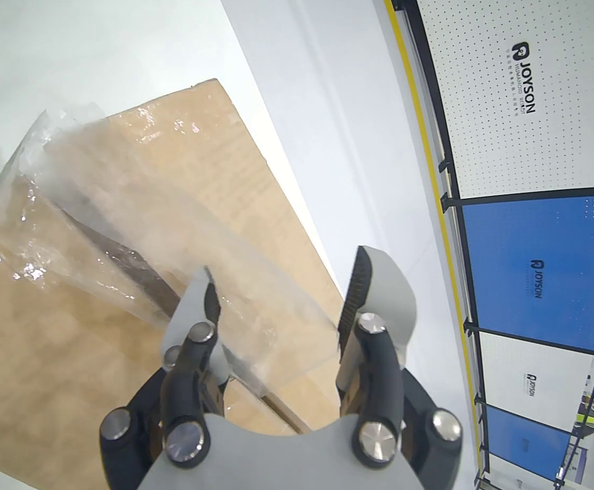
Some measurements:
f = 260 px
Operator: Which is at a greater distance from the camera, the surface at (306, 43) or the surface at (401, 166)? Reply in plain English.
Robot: The surface at (401, 166) is deeper.
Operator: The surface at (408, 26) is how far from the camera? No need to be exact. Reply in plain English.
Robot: The camera is 1.7 m from the surface at (408, 26).
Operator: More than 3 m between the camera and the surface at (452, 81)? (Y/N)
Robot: N
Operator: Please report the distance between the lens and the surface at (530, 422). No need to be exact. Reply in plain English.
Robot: It's about 2.8 m away.
